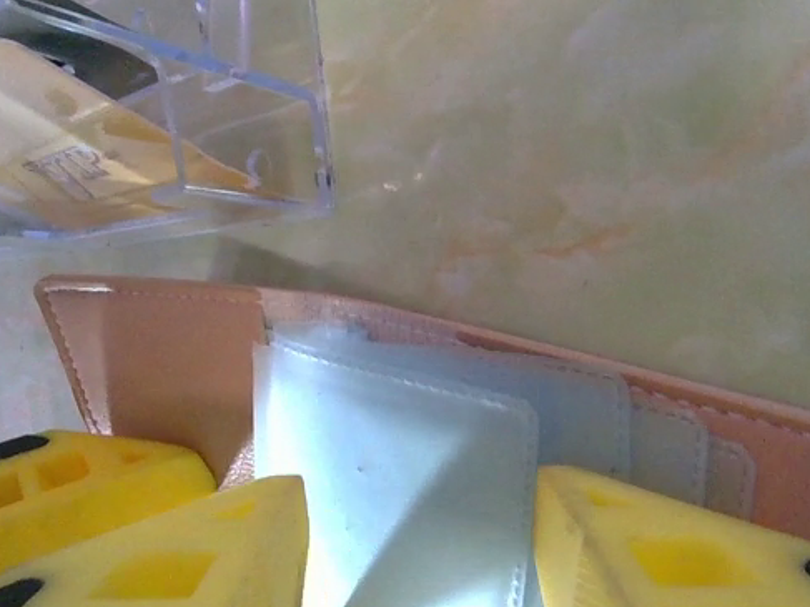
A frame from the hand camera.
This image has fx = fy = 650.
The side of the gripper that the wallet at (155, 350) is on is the left.
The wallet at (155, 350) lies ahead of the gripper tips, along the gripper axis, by 65 millimeters.
